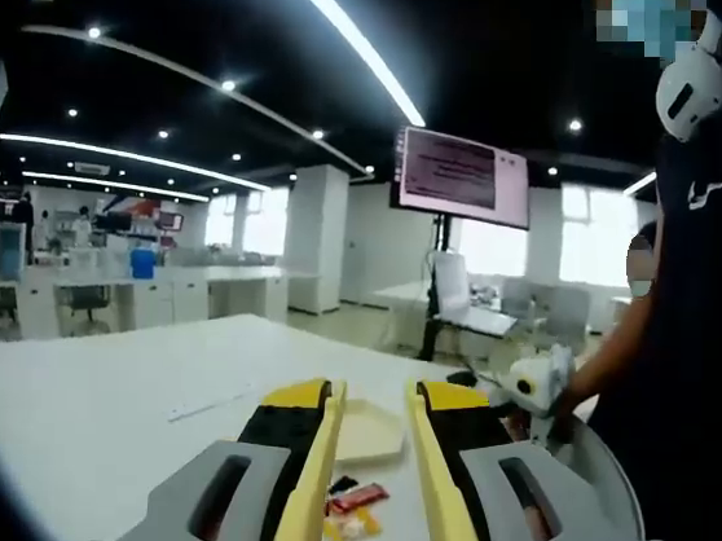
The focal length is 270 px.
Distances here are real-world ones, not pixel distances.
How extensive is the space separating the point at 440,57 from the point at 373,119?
145.1cm

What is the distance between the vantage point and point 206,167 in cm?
476.1

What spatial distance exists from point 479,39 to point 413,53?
2.080 feet

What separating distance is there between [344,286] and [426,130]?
459.0 centimetres

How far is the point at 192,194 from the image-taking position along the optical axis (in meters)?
5.679

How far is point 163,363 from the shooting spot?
2.028 ft

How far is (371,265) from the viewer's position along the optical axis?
5187 mm

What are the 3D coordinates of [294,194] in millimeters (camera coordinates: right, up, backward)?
(-1236, 1383, -4808)

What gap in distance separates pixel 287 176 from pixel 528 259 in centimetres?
483.8

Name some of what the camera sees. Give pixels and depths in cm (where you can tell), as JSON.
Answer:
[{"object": "stand", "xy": [440, 233]}, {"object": "beige tray", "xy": [368, 429], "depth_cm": 49.7}]

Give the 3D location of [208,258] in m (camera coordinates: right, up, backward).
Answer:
(-2.512, 0.186, -4.024)

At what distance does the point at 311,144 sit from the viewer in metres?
4.084

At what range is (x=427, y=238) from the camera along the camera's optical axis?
15.655 feet

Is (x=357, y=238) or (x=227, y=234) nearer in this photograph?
(x=357, y=238)

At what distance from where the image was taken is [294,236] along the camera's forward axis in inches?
187.78

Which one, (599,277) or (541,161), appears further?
(599,277)

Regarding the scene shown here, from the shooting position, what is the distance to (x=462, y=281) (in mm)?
1149

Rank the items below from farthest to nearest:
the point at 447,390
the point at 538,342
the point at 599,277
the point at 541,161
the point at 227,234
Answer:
the point at 227,234
the point at 599,277
the point at 541,161
the point at 538,342
the point at 447,390
